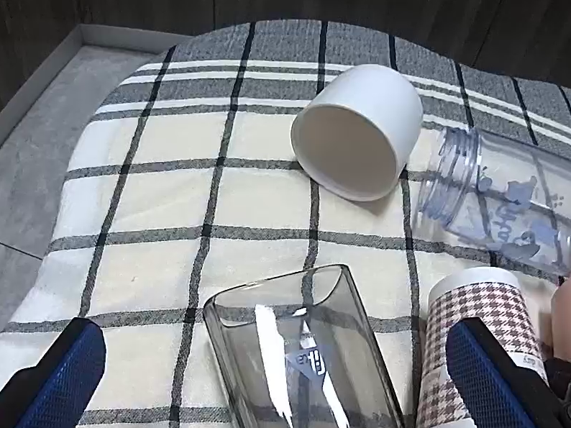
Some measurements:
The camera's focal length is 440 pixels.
To get the cloth at (152, 216) to the horizontal middle of the wrist-camera image, which way does it need to be moved sideways?

right

in this photo, which way does the white cup have to slide to end up at the cloth at (152, 216): right or left?

left

Is the white cup slimmer than 21 cm?

Yes.

